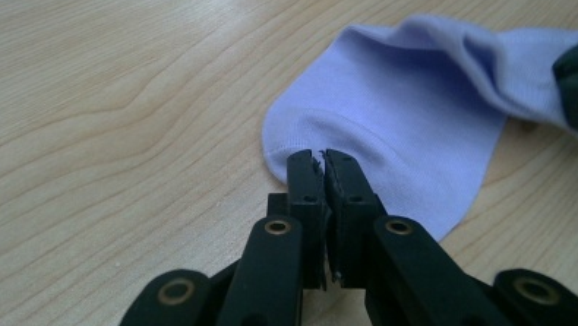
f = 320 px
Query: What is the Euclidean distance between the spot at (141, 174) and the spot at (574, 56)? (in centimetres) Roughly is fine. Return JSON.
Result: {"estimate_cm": 15}
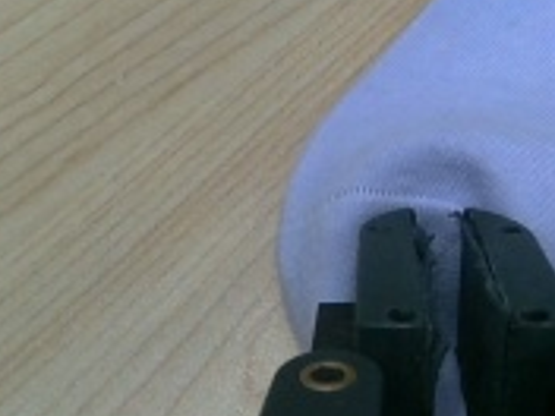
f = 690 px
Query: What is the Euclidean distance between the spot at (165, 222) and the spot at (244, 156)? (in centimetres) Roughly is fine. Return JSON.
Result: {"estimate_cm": 2}
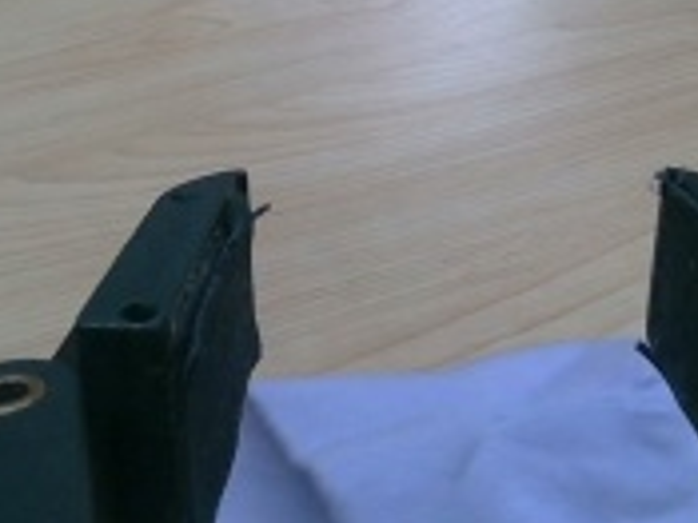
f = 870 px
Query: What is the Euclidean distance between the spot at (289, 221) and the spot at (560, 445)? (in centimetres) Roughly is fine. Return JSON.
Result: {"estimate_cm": 10}
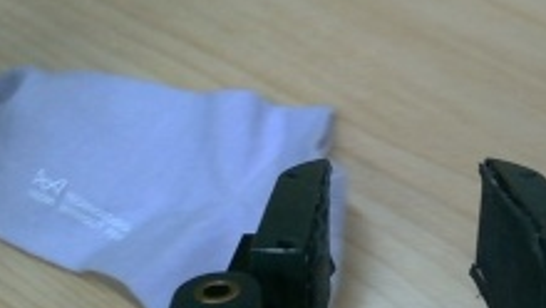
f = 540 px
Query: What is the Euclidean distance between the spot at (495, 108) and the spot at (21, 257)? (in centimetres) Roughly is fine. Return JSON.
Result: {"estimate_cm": 18}
